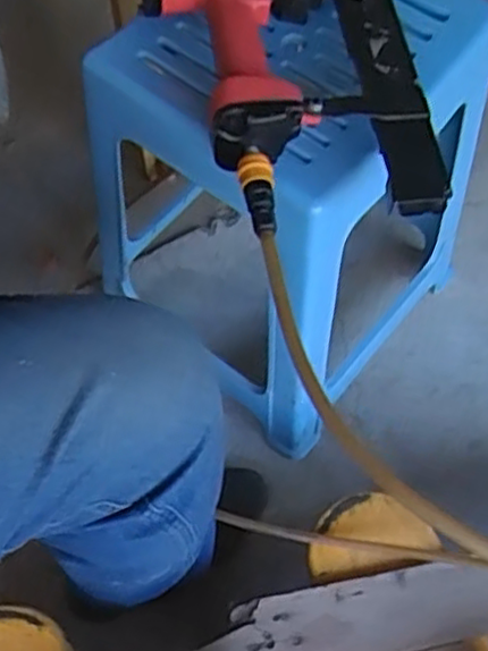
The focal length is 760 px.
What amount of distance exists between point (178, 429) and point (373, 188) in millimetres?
286

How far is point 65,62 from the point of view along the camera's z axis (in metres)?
1.573

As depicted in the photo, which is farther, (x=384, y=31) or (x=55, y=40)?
(x=55, y=40)

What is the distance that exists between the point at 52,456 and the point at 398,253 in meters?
0.845

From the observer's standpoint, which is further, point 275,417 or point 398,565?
point 275,417

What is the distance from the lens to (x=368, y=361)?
1084mm

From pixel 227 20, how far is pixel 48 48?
1.033 metres

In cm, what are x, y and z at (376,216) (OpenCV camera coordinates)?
(20.1, -16.3, 117.0)

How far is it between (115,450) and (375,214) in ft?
2.585

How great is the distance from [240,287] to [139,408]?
65.7cm

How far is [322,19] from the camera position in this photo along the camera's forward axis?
727 mm

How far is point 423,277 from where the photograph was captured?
1.050 meters

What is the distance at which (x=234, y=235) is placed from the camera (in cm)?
117.3

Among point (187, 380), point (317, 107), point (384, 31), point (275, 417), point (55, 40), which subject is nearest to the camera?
point (187, 380)

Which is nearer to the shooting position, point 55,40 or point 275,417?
point 275,417

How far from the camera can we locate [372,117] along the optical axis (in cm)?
63.2

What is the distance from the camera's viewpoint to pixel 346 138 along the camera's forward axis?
66.4 centimetres

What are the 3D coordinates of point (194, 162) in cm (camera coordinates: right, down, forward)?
(-4.4, -14.4, 69.3)

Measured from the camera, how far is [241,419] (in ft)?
3.347

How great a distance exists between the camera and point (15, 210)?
1.259 m

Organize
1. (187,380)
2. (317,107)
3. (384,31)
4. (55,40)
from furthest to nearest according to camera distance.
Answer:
(55,40), (384,31), (317,107), (187,380)

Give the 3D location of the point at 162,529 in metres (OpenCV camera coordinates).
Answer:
(-0.060, 0.153, 0.554)

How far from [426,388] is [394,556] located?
0.371m
